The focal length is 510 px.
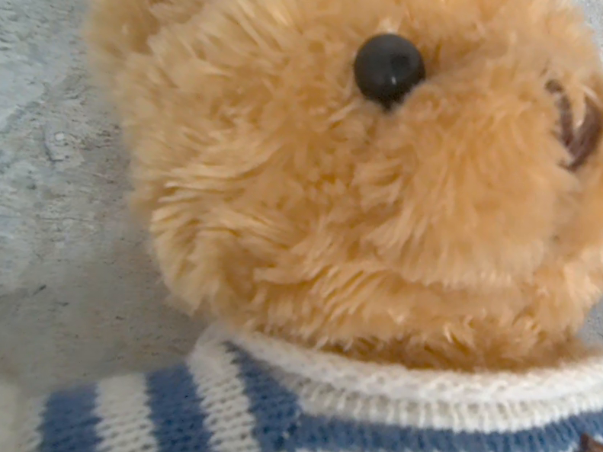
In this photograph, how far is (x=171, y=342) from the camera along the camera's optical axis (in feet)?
0.509

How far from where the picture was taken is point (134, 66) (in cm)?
11.6

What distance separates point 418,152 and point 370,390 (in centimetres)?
3.9

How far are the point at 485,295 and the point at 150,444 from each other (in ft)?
0.194

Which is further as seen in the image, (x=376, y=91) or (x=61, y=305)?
(x=61, y=305)

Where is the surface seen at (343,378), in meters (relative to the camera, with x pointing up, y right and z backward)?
(-0.024, 0.008, -0.087)

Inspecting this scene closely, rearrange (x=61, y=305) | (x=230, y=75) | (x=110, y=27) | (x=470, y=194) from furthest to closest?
1. (x=61, y=305)
2. (x=110, y=27)
3. (x=230, y=75)
4. (x=470, y=194)

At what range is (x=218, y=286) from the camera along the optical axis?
3.91 inches

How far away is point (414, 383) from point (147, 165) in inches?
2.47

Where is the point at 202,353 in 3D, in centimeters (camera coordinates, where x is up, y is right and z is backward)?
(-2.2, -1.7, -10.2)

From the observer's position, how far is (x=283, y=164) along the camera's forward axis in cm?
9.6

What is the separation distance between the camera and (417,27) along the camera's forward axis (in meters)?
0.097

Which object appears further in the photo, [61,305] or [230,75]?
[61,305]

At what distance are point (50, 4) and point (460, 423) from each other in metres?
0.154

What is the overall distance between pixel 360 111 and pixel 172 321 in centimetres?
8.9

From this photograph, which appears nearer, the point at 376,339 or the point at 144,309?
the point at 376,339

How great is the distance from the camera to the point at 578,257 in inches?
3.44

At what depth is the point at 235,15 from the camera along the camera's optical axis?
0.333 feet

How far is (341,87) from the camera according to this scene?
95 millimetres

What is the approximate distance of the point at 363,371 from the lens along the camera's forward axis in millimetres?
87

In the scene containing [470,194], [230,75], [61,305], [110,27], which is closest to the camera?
[470,194]

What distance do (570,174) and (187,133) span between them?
70 mm

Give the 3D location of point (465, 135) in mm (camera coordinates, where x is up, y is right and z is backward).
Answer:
(14, 27, -81)
